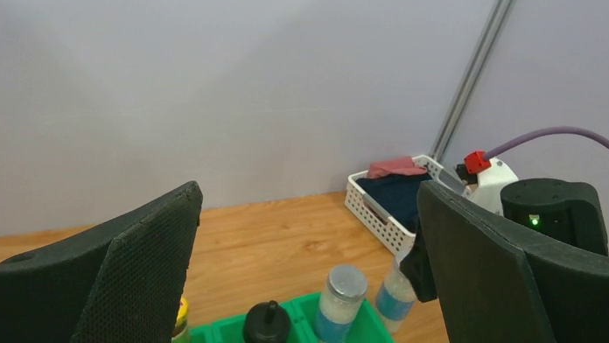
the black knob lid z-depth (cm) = 48.8
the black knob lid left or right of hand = left
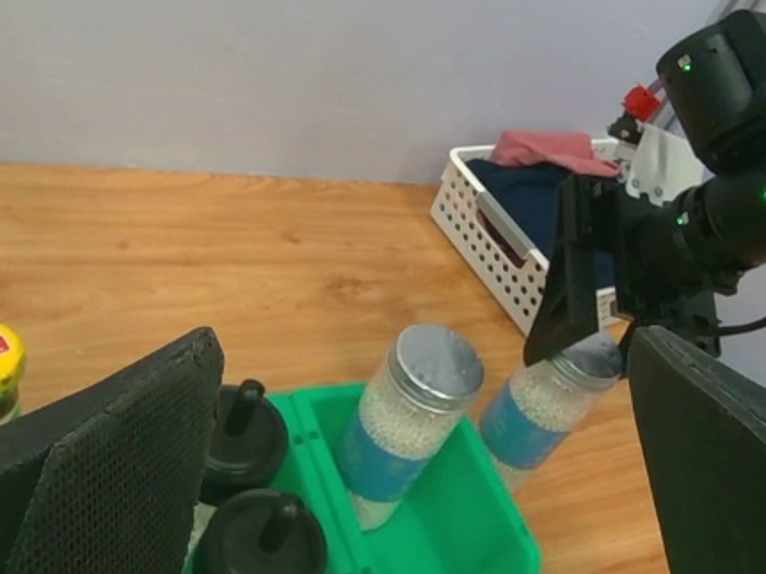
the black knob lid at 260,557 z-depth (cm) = 35.9
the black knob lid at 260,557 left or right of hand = left
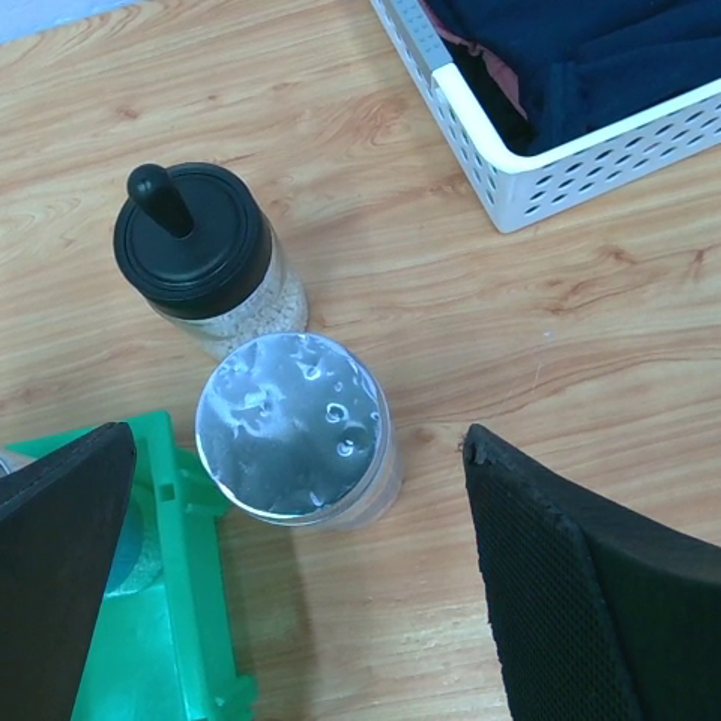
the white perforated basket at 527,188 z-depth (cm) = 30.0
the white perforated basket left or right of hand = right
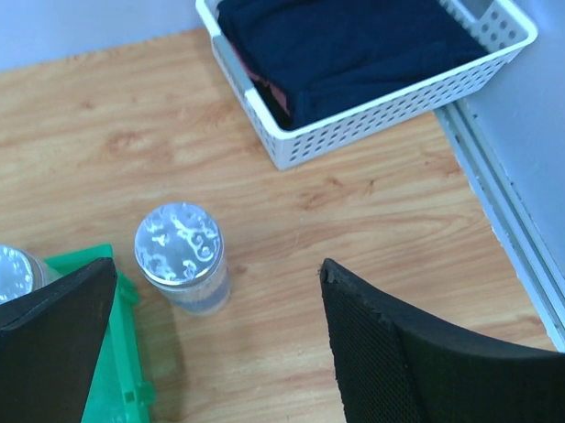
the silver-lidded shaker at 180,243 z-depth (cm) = 25.4
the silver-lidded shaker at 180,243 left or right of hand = left
